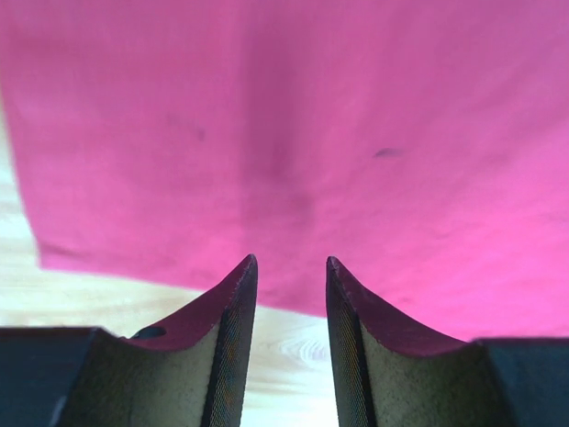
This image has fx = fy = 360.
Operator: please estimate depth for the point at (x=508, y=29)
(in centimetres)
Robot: 12.4 cm
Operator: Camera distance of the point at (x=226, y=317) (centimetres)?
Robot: 8.5 cm
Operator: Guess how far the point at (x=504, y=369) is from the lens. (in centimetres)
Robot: 3.1 cm
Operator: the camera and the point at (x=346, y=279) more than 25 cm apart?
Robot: No
